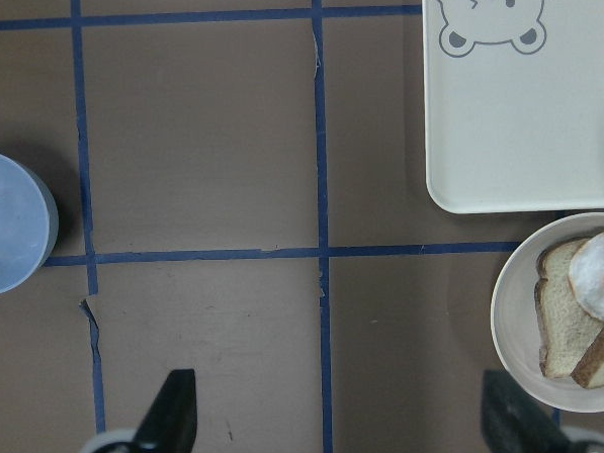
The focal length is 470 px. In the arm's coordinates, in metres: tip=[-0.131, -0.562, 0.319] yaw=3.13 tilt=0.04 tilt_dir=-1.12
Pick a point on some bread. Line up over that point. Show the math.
Bread: pixel (567, 328)
Where the gripper would land: (317, 247)
Gap right in the image ≈ 0.247 m
Gap up in the image ≈ -0.081 m
Image right, in the arm's axes = (cos(yaw), sin(yaw)) = (cos(3.13), sin(3.13)) = (-1.000, 0.012)
Image up, in the arm's axes = (-sin(yaw), cos(yaw)) = (-0.012, -1.000)
Move = gap right * image right + gap up * image up = 0.247 * (-1.000, 0.012) + (-0.081) * (-0.012, -1.000) = (-0.246, 0.084) m
New position = tip + move = (-0.131, -0.562) + (-0.246, 0.084) = (-0.377, -0.478) m
Length of the move = sqrt((-0.246)^2 + 0.084^2) = 0.260 m
Already lined up (within 0.02 m)? 0.260 >= 0.02, so no
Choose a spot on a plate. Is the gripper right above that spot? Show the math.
Plate: pixel (513, 316)
Where the gripper would land: (317, 247)
Gap right in the image ≈ 0.200 m
Gap up in the image ≈ -0.074 m
Image right, in the arm's axes = (cos(yaw), sin(yaw)) = (cos(3.13), sin(3.13)) = (-1.000, 0.012)
Image up, in the arm's axes = (-sin(yaw), cos(yaw)) = (-0.012, -1.000)
Move = gap right * image right + gap up * image up = 0.200 * (-1.000, 0.012) + (-0.074) * (-0.012, -1.000) = (-0.199, 0.076) m
New position = tip + move = (-0.131, -0.562) + (-0.199, 0.076) = (-0.330, -0.486) m
Length of the move = sqrt((-0.199)^2 + 0.076^2) = 0.213 m
Lined up (within 0.02 m)? 0.213 >= 0.02, so no
